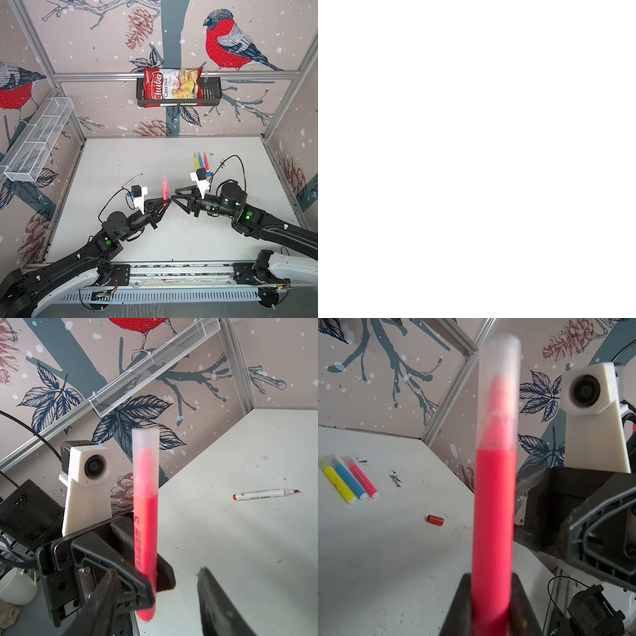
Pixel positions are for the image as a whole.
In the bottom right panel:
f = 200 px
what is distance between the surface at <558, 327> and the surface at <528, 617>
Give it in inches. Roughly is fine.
32 in
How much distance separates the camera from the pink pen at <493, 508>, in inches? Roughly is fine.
3 in
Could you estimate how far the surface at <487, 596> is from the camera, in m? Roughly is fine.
0.07 m
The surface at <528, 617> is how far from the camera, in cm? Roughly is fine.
6 cm
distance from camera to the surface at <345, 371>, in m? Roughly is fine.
0.56 m
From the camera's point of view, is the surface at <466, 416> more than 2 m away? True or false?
false
